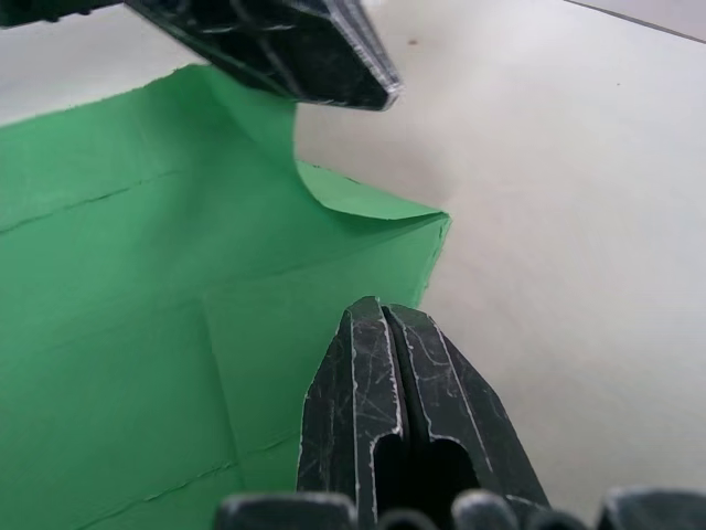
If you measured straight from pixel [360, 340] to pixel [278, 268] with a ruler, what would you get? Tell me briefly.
That's roughly 5.1cm.
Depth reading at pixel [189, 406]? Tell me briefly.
Around 9.6cm.
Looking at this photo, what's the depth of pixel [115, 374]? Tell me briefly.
10.4cm.
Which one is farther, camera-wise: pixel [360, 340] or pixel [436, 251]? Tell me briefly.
Pixel [436, 251] is the farther one.
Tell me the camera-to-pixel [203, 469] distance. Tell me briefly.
Pixel [203, 469] sits about 8.9cm away.
